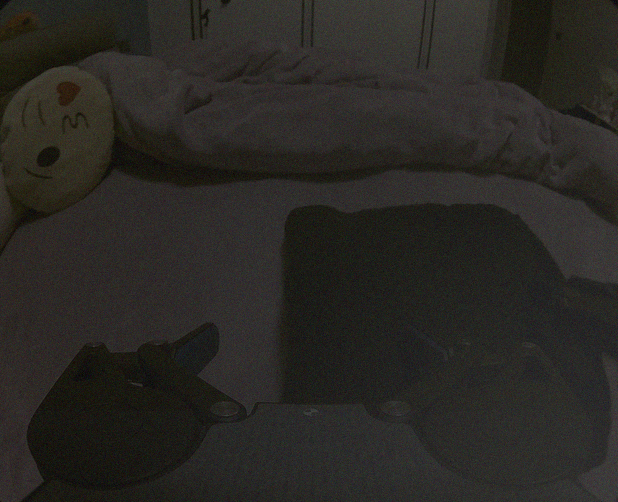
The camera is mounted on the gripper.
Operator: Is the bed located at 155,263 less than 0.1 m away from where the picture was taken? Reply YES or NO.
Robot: NO.
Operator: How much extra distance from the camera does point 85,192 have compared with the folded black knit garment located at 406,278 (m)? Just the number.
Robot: 0.213
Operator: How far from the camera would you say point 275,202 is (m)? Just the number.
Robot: 0.395
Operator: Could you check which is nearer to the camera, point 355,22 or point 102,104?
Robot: point 102,104
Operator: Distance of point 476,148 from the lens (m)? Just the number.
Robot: 0.445
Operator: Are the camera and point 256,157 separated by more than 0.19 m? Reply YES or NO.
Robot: YES.
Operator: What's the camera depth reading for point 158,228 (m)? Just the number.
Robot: 0.354
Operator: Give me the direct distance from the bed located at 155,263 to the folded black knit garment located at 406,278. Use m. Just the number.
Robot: 0.274
